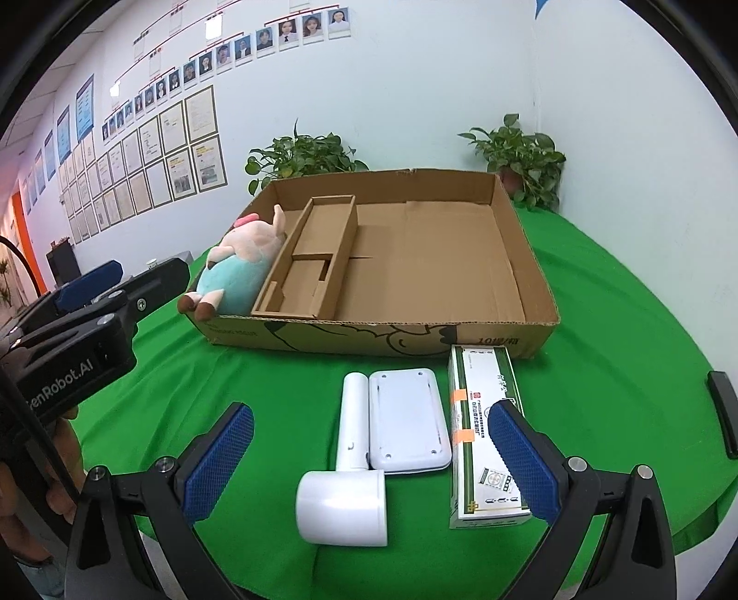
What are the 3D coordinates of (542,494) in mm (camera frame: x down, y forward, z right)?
(49, 58, 48)

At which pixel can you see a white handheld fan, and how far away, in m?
[346, 471], 0.174 m

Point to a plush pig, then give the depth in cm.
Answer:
(240,266), 31.2 cm

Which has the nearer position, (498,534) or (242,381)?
(498,534)

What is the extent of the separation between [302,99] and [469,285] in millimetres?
1255

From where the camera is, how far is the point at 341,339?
0.270m

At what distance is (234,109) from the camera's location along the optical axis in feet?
3.405

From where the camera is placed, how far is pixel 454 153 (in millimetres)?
1048

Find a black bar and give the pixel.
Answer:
(722,411)

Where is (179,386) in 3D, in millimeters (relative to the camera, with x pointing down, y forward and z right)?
(77, 271, -221)

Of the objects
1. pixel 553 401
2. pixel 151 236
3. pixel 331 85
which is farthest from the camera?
pixel 151 236

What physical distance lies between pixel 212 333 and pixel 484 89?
129.7cm

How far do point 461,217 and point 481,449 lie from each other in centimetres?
37.5

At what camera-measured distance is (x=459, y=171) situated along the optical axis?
42.6 cm

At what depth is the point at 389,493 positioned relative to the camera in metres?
0.189

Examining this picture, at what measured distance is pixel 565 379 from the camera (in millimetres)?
246

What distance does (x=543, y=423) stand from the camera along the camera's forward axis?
0.212m

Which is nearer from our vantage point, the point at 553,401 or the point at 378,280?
the point at 553,401

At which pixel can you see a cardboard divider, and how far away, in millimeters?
(314,259), 372 millimeters

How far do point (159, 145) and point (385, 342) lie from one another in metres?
1.976

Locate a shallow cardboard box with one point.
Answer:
(526, 296)

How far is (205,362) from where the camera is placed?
0.995ft

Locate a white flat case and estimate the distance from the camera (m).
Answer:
[408,418], 0.212 m
